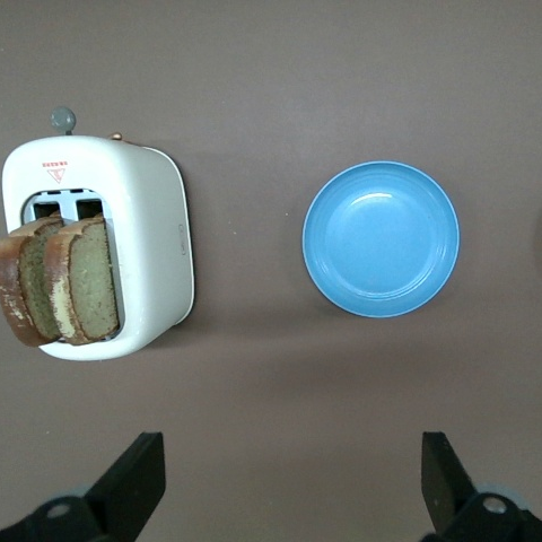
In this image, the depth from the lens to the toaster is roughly 0.408 m.
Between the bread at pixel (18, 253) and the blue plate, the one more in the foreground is the bread.
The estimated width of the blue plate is 0.197 m.
